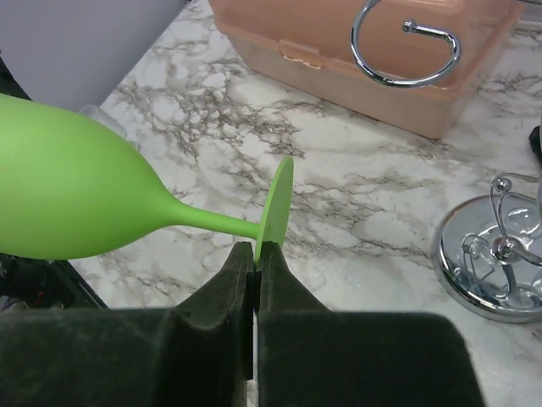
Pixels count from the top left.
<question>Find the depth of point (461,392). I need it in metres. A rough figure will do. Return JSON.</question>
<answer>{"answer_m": 0.03}</answer>
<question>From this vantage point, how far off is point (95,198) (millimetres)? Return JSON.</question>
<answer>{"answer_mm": 146}</answer>
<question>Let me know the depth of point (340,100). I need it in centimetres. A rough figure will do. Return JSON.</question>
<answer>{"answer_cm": 53}</answer>
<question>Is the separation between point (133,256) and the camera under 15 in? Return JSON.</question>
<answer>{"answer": false}</answer>
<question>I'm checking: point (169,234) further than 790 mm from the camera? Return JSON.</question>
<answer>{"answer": false}</answer>
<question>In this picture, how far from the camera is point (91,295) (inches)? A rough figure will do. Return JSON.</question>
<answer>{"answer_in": 22}</answer>
